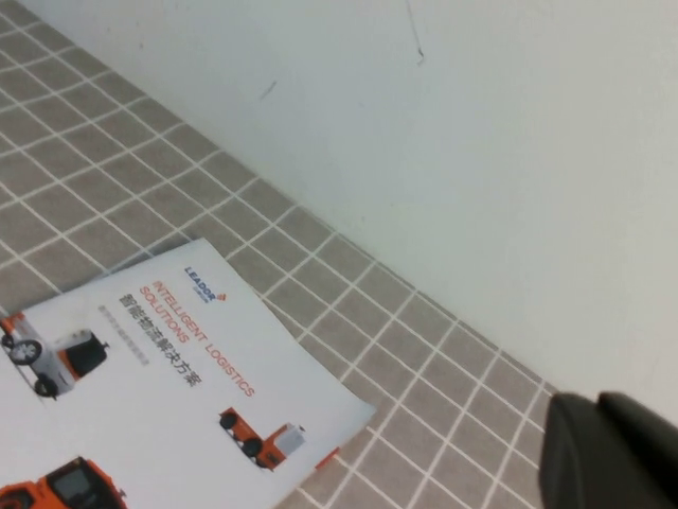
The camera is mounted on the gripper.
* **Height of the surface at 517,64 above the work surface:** 23.2 centimetres
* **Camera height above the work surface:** 39.3 centimetres
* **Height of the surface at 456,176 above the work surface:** 12.7 centimetres
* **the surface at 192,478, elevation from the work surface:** 0.0 centimetres
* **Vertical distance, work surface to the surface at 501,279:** 6.7 centimetres
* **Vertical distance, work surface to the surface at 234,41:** 10.5 centimetres
